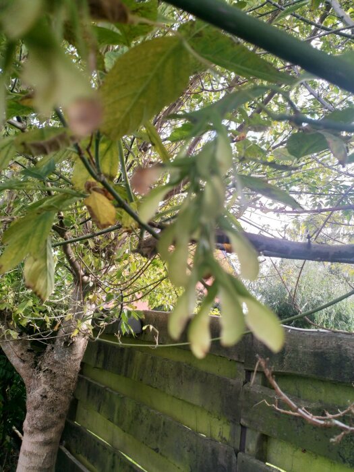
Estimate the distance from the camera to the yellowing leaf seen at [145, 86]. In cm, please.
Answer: 43 centimetres.
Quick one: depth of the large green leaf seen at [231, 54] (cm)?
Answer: 46 centimetres.
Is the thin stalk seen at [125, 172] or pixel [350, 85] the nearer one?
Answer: Pixel [350, 85].
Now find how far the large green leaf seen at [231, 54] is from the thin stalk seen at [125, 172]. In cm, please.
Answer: 18 centimetres.
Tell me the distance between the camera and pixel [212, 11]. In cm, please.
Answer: 39 centimetres.
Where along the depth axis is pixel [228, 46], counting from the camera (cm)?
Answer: 45 centimetres.
